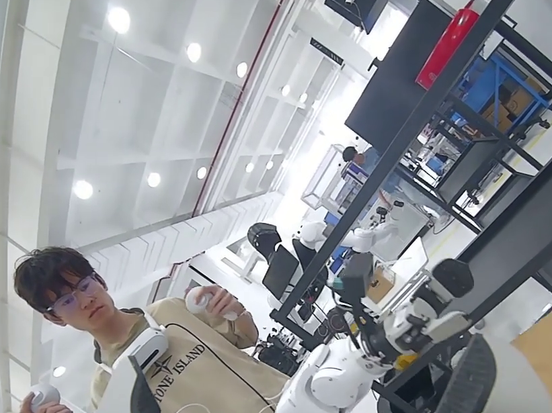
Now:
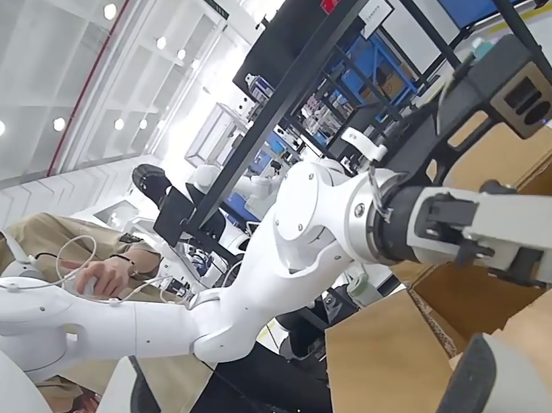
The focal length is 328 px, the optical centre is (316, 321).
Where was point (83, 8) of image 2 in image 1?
[220, 70]
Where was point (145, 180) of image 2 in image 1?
[258, 237]
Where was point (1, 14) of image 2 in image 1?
[153, 84]
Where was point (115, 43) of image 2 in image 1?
[246, 97]
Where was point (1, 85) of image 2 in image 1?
[157, 144]
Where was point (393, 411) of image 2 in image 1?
out of view
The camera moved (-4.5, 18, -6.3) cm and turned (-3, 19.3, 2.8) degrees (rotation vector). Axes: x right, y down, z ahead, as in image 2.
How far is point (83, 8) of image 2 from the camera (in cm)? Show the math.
Match in image 1: (220, 70)
Lens distortion: too large to triangulate
Estimated depth ≈ 326.8 cm
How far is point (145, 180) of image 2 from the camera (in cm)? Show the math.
Match in image 1: (258, 237)
Lens distortion: small
Without the rotation = (258, 237) rotated by (3, -19.3, -2.8) degrees = (124, 212)
Disparity in y = 212 - 180 = 32 px
Pixels from centre = 212 - 321 = -109 px
Depth = (focal length · move down - pixels from centre · move ahead) / disparity = (328 · 18 - (-109) · (-6.3)) / 32 = (5904 - 686.7) / 32 = 5217.3 / 32 = 163.0 cm
